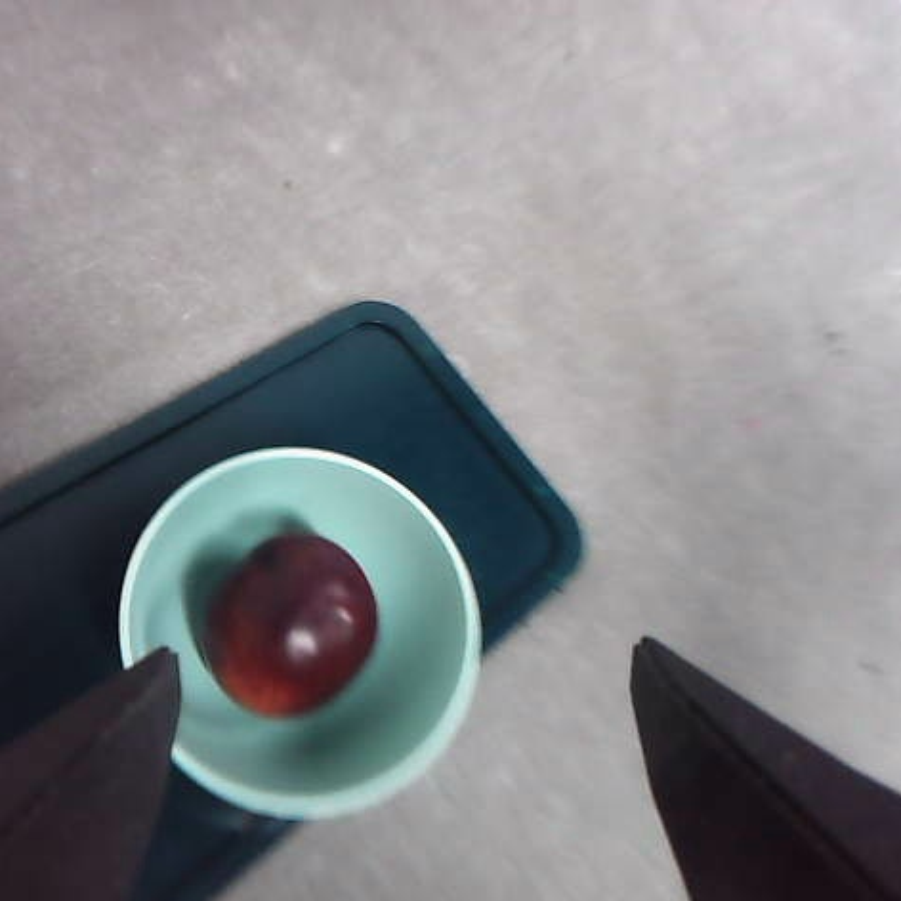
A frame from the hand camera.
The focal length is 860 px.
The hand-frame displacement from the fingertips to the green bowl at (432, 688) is 7 millimetres to the right, 117 millimetres down and 160 millimetres forward.
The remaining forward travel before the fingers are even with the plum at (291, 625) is 154 millimetres.
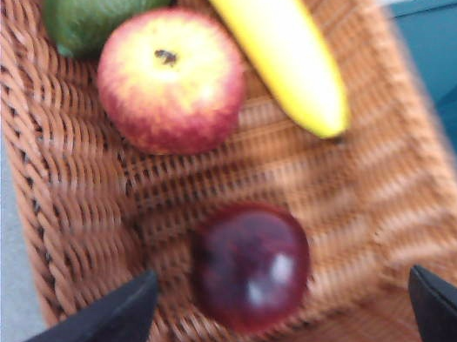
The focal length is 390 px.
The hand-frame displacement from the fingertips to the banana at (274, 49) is 7 millimetres to the left, 64 millimetres up and 122 millimetres forward.
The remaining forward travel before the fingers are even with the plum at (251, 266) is 42 millimetres.
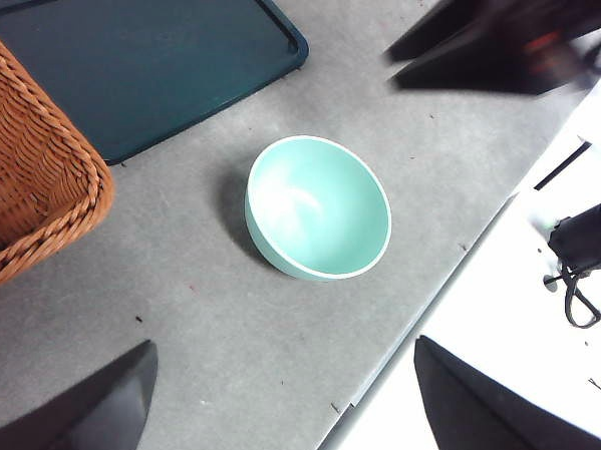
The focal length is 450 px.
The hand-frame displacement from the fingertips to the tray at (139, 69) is 127 millimetres to the left, 72 millimetres up and 312 millimetres forward.
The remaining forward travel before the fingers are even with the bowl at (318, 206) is 294 millimetres.
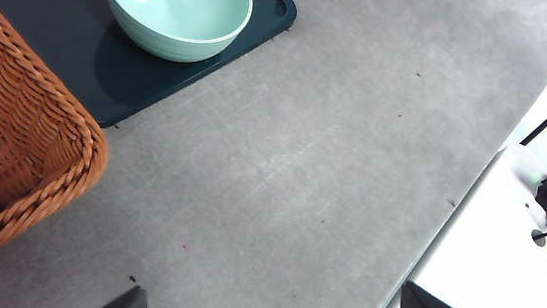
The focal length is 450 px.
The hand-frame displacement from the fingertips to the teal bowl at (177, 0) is 94 millimetres to the left, 88 millimetres up and 358 millimetres forward.
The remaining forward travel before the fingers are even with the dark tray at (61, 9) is 306 millimetres.
